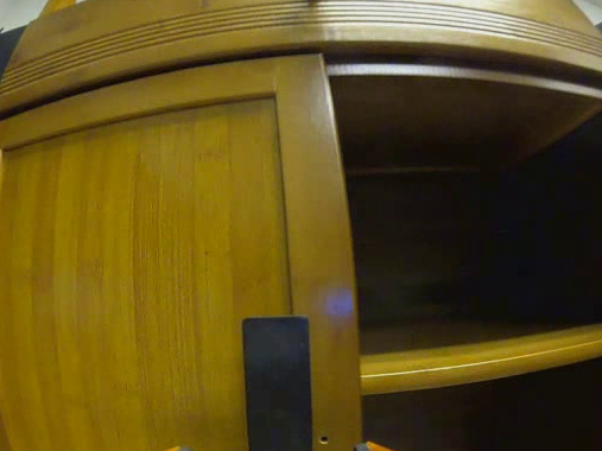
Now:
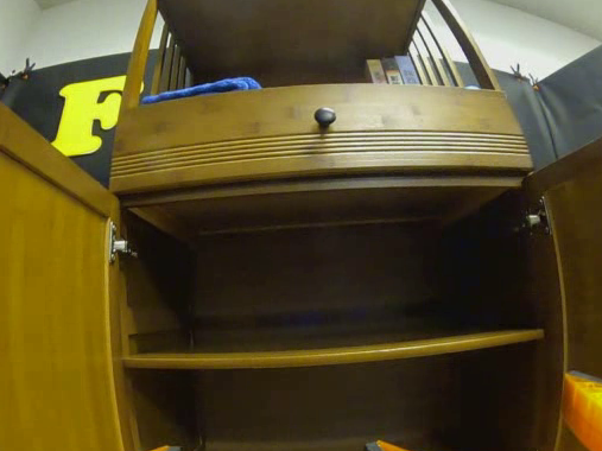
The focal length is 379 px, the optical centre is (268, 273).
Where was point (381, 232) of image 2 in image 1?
[405, 188]
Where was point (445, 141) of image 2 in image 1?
[498, 24]
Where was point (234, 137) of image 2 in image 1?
[173, 15]
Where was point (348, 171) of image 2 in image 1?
[354, 48]
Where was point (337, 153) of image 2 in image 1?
[336, 23]
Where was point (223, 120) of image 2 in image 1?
[160, 1]
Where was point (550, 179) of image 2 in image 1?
out of view
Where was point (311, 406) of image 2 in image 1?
hidden
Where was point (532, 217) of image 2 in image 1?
out of view
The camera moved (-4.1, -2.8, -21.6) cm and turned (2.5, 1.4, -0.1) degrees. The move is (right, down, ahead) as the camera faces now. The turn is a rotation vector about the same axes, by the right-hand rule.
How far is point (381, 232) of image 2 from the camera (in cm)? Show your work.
Match in image 1: (405, 188)
Lens distortion: too large to triangulate
Depth: about 80.0 cm
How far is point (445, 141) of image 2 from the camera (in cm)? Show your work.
Match in image 1: (498, 24)
Lens distortion: too large to triangulate
Depth: about 43.2 cm
